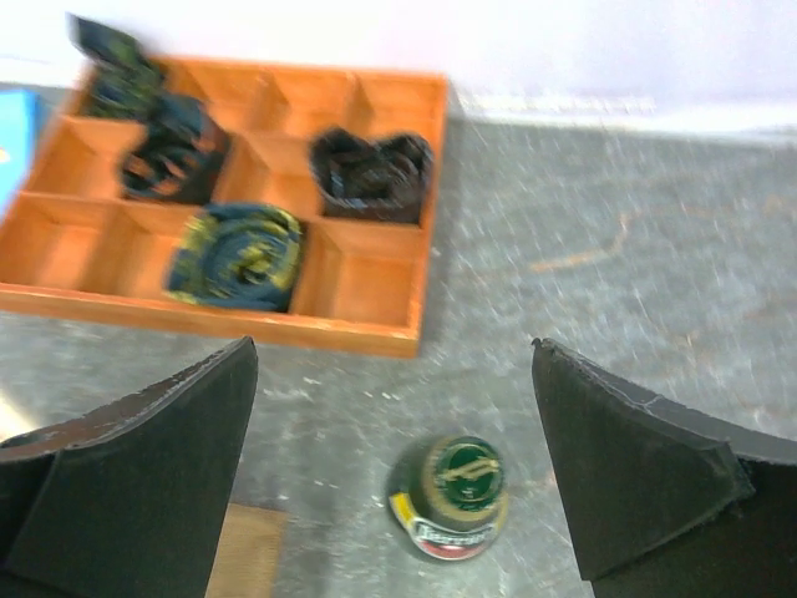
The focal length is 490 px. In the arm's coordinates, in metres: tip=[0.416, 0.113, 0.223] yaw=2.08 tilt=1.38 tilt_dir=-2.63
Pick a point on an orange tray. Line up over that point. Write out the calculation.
Orange tray: pixel (375, 287)
Going straight down, the gripper lands at: (401, 470)
Gap right in the image ≈ -0.021 m
Gap up in the image ≈ 0.143 m
Image right, in the arm's axes = (cos(yaw), sin(yaw)) = (cos(2.08), sin(2.08)) = (-0.487, 0.873)
Image up, in the arm's axes = (-sin(yaw), cos(yaw)) = (-0.873, -0.487)
Move = gap right × image right + gap up × image up = -0.021 × (-0.487, 0.873) + 0.143 × (-0.873, -0.487) = (-0.115, -0.088) m
New position = tip + move = (0.416, 0.113) + (-0.115, -0.088) = (0.301, 0.025) m
Distance to move = √((-0.115)² + (-0.088)²) = 0.145 m
Lined up before the move (within 0.02 m)? 0.145 ≥ 0.02, so no
